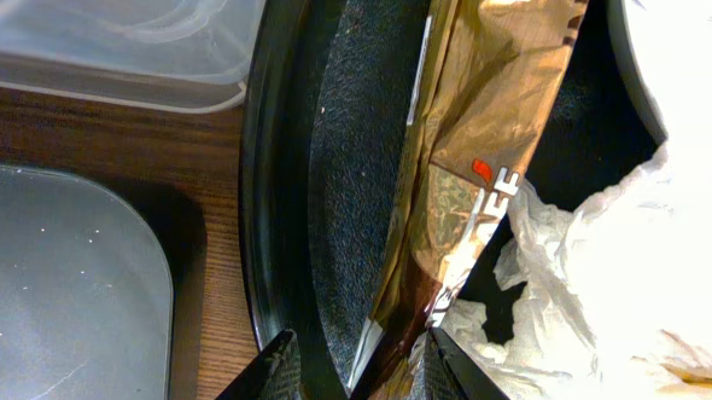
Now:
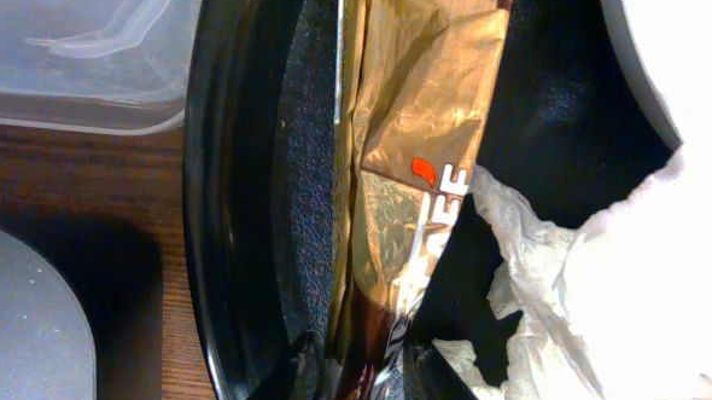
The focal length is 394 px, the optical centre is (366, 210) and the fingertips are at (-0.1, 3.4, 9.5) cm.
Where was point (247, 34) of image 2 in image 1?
[301, 29]
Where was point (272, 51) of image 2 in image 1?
[318, 45]
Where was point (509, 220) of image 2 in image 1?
[519, 201]
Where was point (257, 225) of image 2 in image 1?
[296, 198]
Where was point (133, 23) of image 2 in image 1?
[197, 12]
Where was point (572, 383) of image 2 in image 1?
[568, 336]
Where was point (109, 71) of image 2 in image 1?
[174, 56]
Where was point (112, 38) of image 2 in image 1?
[179, 25]
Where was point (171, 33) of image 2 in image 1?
[231, 23]
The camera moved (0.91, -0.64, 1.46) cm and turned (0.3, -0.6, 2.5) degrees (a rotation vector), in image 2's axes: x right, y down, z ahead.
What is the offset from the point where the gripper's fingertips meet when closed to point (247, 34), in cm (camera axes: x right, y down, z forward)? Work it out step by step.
In image 1: (301, 29)
Lens distortion: small
Without the rotation = (301, 29) rotated by (-0.3, 0.6, -2.5) degrees = (298, 35)
Disparity in x = 298 - 247 = 51 px
Pixels from centre = 298 - 366 = -68 px
Depth = (focal length * move right - pixels from centre * move ahead) / disparity = (394 * 0.91 - (-68) * 1.46) / 51 = (358.54 - (-99.28)) / 51 = 457.82 / 51 = 9.0 cm
Right of the camera = (x - centre x) * depth / focal length = (247 - 366) * 9.0 / 394 = -2.7 cm
Down from the camera = (y - centre y) * depth / focal length = (34 - 210) * 9.0 / 394 = -4.0 cm
From the fingertips = (right, down, depth) - fingertips = (-2.7, -4.0, 9.0) - (-0.1, 3.4, 9.5) = (-2.6, -7.4, -0.5) cm
Between the fingers? no
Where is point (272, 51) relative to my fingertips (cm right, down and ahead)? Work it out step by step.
In image 1: (318, 45)
Lens distortion: small
Without the rotation = (318, 45) rotated by (-0.3, 0.6, -2.5) degrees = (315, 50)
Disparity in x = 315 - 272 = 43 px
Pixels from centre = 315 - 366 = -51 px
Depth = (focal length * move right - pixels from centre * move ahead) / disparity = (394 * 0.91 - (-51) * 1.46) / 43 = (358.54 - (-74.46)) / 43 = 433 / 43 = 10.1 cm
Right of the camera = (x - centre x) * depth / focal length = (272 - 366) * 10.1 / 394 = -2.4 cm
Down from the camera = (y - centre y) * depth / focal length = (51 - 210) * 10.1 / 394 = -4.1 cm
From the fingertips = (right, down, depth) - fingertips = (-2.4, -4.1, 10.1) - (-0.1, 3.4, 9.5) = (-2.3, -7.5, 0.6) cm
Between the fingers? no
